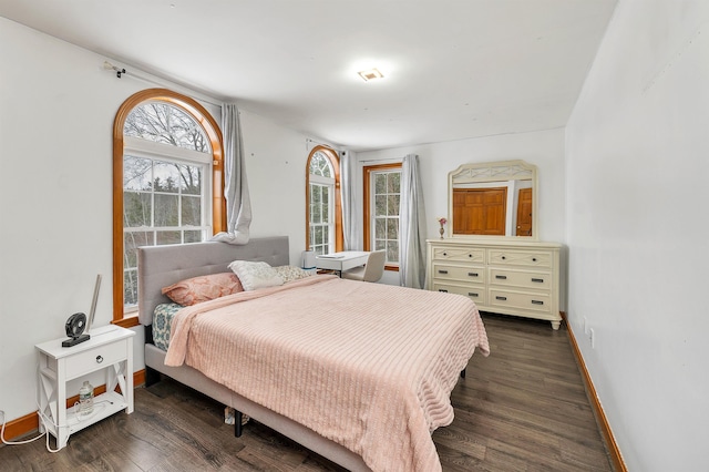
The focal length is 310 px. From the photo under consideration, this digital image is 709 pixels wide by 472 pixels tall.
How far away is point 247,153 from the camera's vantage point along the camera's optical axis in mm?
3514

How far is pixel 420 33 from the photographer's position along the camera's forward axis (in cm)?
205

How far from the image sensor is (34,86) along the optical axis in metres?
2.01

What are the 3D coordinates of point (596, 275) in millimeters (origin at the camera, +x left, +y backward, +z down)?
(-1696, -2178, 276)

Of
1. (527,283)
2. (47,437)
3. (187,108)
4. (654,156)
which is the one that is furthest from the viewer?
(527,283)

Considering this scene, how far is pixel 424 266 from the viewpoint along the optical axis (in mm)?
4969

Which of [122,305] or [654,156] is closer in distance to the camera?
[654,156]

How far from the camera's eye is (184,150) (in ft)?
9.68

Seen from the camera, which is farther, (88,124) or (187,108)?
(187,108)

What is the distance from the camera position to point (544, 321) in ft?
13.1

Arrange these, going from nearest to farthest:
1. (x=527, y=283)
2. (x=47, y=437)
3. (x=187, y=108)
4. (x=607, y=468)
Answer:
(x=607, y=468), (x=47, y=437), (x=187, y=108), (x=527, y=283)

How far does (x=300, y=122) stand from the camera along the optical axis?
3.89 m

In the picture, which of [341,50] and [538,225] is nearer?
[341,50]

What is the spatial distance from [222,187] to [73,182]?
47.8 inches

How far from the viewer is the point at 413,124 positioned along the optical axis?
13.1 feet

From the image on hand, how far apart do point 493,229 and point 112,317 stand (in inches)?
176

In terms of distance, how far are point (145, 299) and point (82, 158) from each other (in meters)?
1.12

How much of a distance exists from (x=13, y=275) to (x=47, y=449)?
1058mm

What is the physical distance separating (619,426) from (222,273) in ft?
10.0

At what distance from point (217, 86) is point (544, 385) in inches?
149

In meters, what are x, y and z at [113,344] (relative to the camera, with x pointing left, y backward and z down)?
(1.61, -2.08, 0.72)

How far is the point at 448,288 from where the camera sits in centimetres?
445

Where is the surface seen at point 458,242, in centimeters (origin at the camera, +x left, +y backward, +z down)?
(-145, -435, 9)
